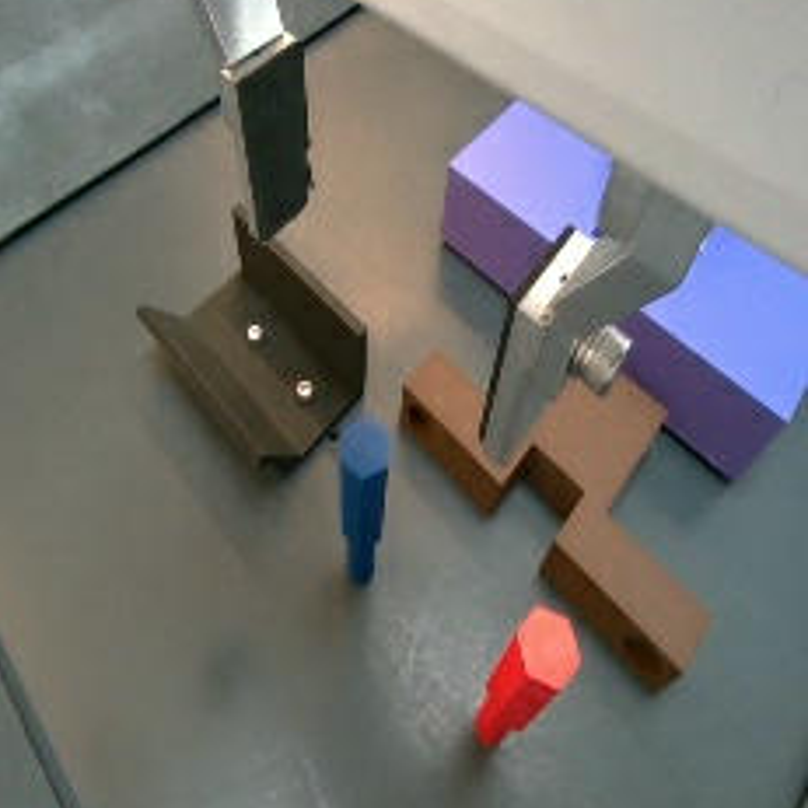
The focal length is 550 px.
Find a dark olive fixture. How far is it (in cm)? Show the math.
Location: (267, 358)
Opposite edges: (210, 296), (336, 422)
Apparent size = √((336 - 210)² + (422 - 296)²) = 178 px
True size ≈ 11.9 cm
Distance = focal length × true size / apparent size = 550 × 11.9 / 178 = 36.8 cm
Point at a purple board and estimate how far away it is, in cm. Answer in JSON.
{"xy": [526, 204], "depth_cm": 35.6}
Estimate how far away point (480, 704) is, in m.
0.276
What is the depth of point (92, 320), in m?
0.385
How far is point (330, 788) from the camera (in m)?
0.260
